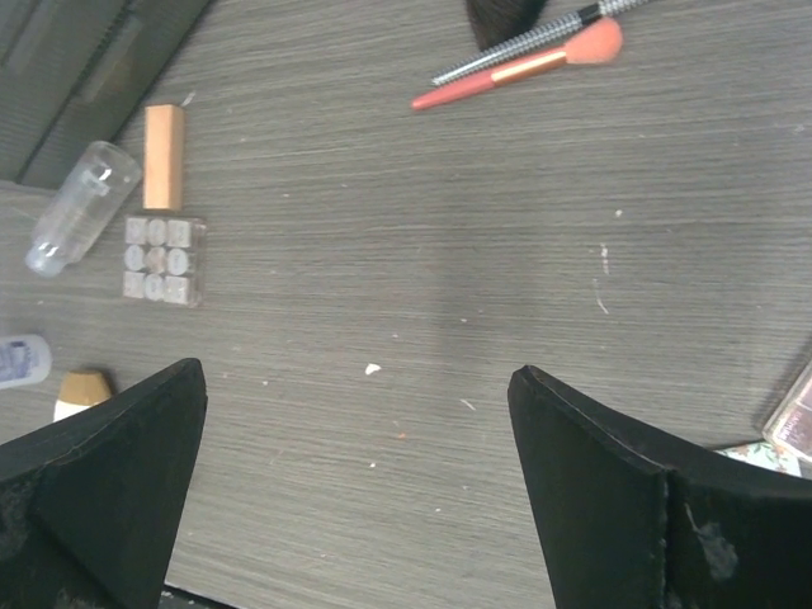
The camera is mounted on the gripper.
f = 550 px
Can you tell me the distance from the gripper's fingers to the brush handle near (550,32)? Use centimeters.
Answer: Roughly 24.7 cm.
